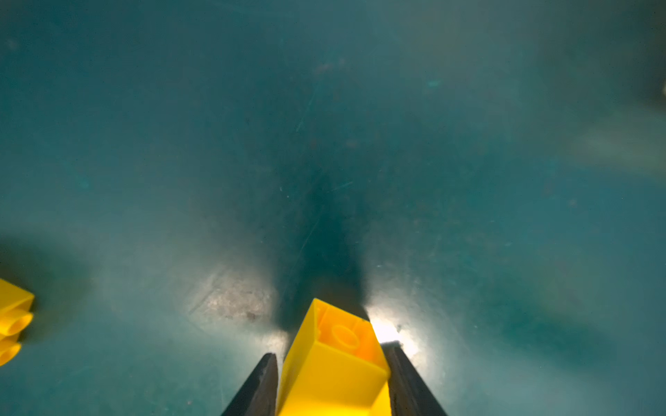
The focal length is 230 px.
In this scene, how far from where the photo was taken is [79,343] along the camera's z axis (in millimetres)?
109

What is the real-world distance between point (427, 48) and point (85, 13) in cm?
12.9

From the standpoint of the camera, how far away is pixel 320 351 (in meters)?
0.08

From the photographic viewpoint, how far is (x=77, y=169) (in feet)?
0.31

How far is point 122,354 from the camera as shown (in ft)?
0.36

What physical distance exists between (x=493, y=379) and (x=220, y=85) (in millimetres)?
192

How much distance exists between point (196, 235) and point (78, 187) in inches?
1.96

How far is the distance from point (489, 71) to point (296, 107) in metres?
0.08

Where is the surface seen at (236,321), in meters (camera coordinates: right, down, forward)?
(-0.045, 0.047, 0.112)

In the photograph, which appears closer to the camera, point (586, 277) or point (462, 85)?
point (462, 85)

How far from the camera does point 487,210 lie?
0.357 ft

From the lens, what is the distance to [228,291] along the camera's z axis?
10.8cm

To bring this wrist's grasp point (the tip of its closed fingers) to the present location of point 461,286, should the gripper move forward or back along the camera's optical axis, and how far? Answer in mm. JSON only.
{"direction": "forward", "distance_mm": 21}

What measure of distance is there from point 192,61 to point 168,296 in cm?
9.5

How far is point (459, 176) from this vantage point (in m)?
0.10

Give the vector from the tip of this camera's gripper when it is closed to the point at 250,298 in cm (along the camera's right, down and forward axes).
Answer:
(-3.8, -1.4, 1.5)

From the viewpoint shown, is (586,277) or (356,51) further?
(586,277)

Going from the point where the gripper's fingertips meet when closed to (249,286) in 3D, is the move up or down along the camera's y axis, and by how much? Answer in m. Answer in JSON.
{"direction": "up", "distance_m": 0.020}

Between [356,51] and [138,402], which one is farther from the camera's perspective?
[138,402]

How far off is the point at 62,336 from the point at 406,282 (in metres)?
0.16

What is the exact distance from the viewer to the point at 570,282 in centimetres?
11.9

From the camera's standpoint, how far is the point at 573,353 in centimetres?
12.8

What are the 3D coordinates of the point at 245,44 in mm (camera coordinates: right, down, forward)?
(-33, -62, 90)

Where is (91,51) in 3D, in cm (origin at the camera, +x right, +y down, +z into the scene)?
(-8.9, -5.8, 8.7)

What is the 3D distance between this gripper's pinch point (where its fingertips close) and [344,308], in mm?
22
